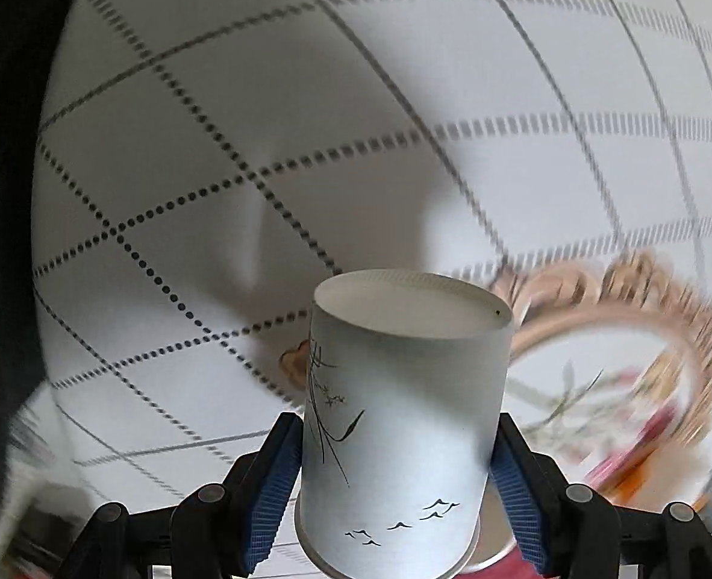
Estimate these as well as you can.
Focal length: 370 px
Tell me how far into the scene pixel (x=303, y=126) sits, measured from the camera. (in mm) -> The camera sees pixel (x=303, y=126) at a depth of 121 millimetres.
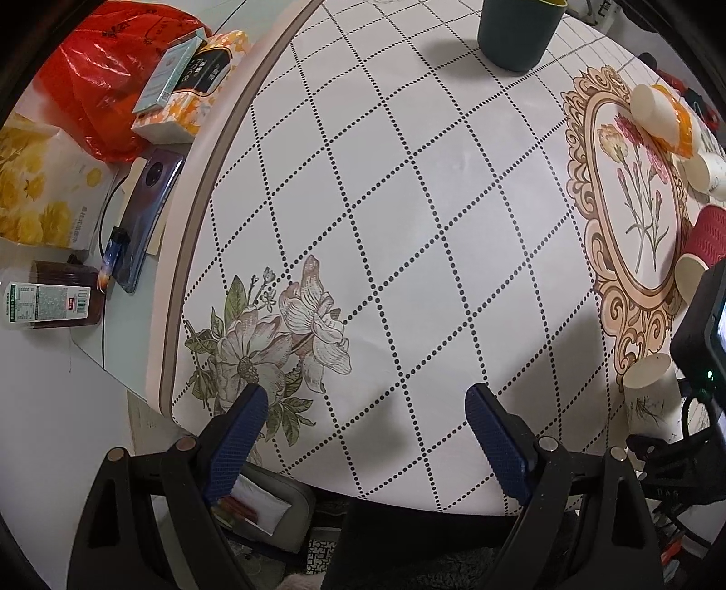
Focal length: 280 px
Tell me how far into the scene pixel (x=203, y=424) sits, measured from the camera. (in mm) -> The camera sees pixel (x=203, y=424) at a depth of 215 millimetres.
